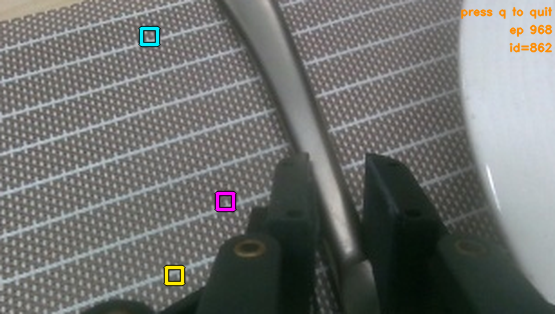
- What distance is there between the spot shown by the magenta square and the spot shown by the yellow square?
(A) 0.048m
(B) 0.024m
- B
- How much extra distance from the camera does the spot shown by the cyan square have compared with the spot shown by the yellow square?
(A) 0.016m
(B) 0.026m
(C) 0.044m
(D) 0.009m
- B
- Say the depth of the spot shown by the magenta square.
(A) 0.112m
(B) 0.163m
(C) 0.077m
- A
